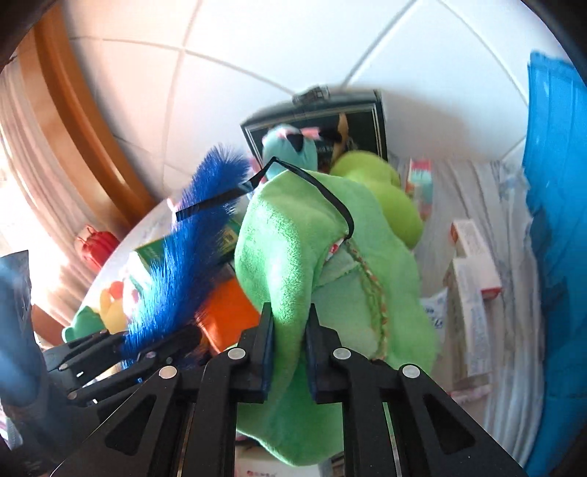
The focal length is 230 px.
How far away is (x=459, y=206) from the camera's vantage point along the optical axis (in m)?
0.32

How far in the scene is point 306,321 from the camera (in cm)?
10.4

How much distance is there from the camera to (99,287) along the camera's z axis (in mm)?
518

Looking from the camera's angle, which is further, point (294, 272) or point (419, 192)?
point (419, 192)

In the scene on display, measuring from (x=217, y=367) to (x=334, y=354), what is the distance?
43mm

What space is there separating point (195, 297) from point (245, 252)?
0.204ft

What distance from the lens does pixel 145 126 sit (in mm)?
583

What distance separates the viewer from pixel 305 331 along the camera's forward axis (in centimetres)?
10.2

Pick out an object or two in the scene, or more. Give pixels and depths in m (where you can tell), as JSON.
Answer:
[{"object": "black strap", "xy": [319, 187], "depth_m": 0.155}, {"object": "green flower-shaped plush", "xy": [330, 257]}]

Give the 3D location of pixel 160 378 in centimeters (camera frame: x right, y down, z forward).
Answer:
(-4.5, 4.4, 5.9)

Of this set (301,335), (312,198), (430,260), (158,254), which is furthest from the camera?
(430,260)

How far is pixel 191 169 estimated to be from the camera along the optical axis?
703 millimetres

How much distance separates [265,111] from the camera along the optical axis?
440 millimetres

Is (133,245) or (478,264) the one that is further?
(133,245)

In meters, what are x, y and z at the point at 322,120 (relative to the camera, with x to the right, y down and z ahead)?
(0.056, -0.234, 0.363)

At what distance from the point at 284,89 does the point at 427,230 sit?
0.45 m

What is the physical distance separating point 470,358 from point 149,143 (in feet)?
3.19

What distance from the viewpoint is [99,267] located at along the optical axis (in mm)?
681
